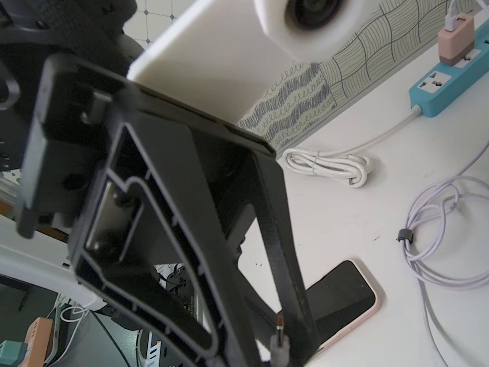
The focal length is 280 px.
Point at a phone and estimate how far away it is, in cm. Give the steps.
Pixel: (342, 298)
Edge pixels: (317, 281), (352, 328)
Apparent size = √((352 - 317)² + (328 - 281)²) = 59 px
True size ≈ 7.4 cm
Distance from the camera = focal length · true size / apparent size = 280 · 7.4 / 59 = 35.1 cm
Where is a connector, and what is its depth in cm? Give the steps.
Pixel: (455, 37)
Edge pixels: (438, 40), (474, 38)
Apparent size = √((474 - 438)² + (40 - 38)²) = 36 px
True size ≈ 5.5 cm
Distance from the camera = focal length · true size / apparent size = 280 · 5.5 / 36 = 42.8 cm
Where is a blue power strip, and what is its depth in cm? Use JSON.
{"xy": [447, 80], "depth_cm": 42.0}
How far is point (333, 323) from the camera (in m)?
0.355
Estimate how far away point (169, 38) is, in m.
0.096
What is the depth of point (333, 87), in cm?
64.0
